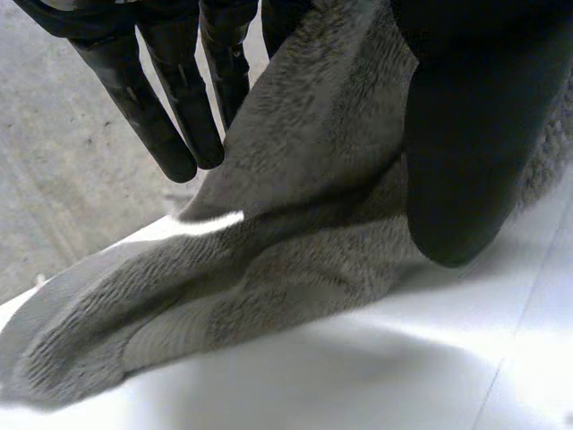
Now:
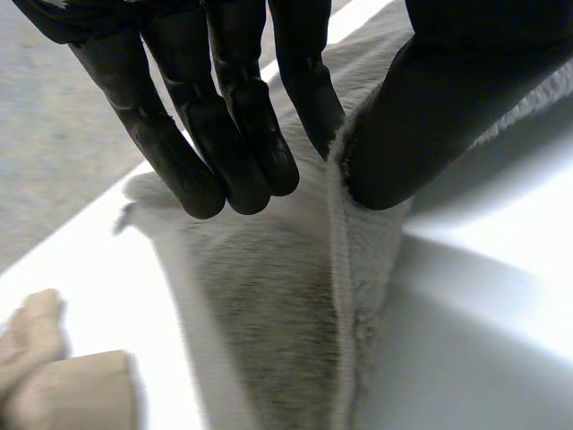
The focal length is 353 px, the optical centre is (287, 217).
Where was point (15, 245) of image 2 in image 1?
out of view
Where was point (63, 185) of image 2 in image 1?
out of view
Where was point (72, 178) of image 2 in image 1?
out of view
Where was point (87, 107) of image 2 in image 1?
out of view
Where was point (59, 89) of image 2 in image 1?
out of view
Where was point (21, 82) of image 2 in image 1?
out of view
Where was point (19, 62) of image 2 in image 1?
out of view
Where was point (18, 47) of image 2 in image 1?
out of view
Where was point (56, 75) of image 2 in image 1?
out of view
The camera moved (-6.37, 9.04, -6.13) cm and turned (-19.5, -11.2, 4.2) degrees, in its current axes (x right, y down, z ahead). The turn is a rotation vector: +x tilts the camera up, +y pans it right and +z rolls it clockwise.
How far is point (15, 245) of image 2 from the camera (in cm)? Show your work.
In image 1: out of view, so can't triangulate
Depth by eye ≈ 51.8 cm
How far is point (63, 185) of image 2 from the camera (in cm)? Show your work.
In image 1: out of view, so can't triangulate
Depth by eye ≈ 53.3 cm
